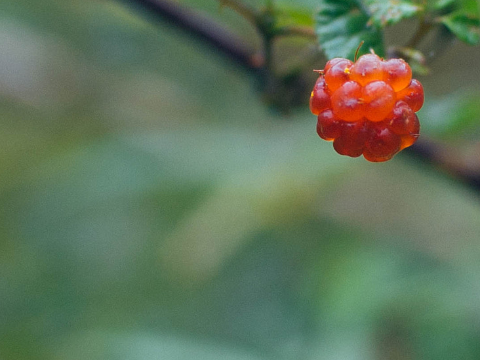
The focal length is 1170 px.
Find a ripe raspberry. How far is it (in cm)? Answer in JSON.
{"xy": [368, 105], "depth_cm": 13.4}
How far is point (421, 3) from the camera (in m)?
0.15
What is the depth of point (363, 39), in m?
0.14
